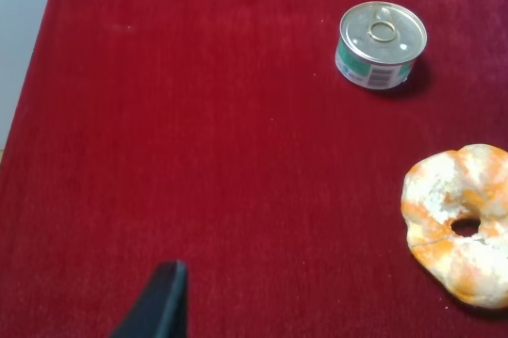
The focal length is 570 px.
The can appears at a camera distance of 432 millimetres.
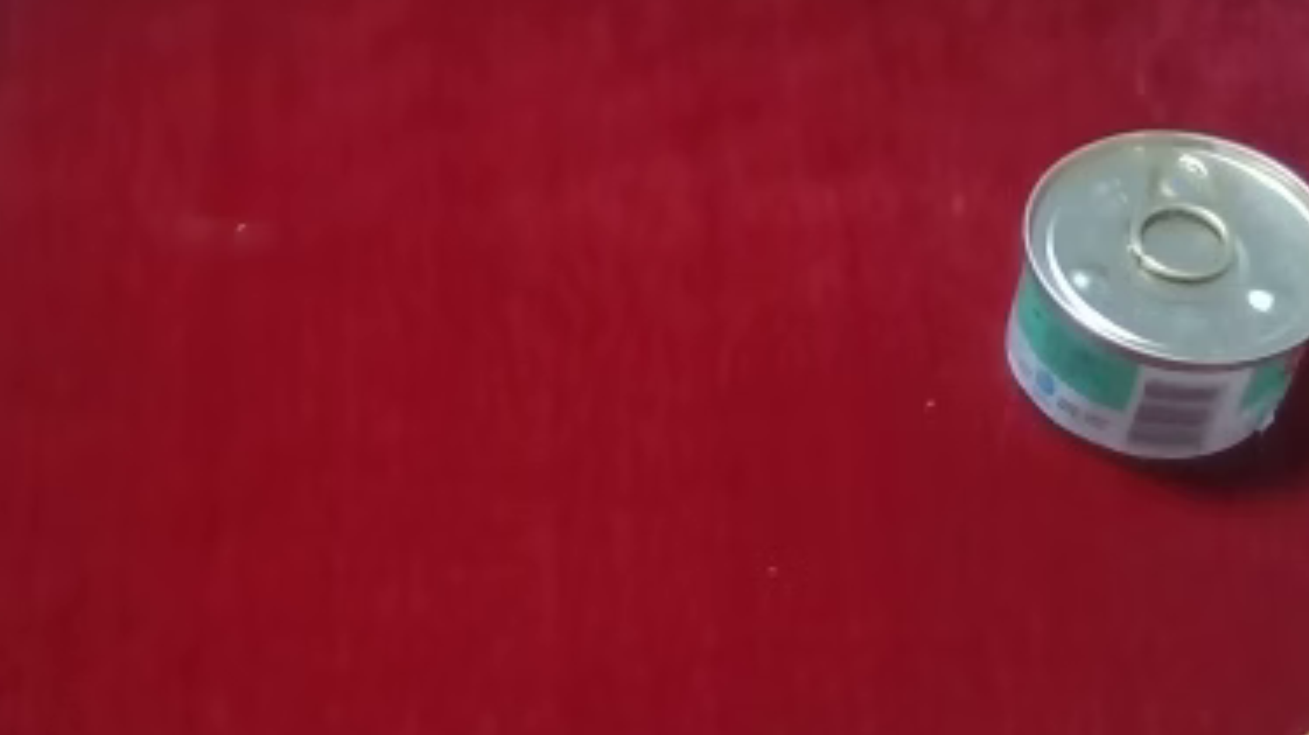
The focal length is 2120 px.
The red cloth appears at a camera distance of 433 millimetres.
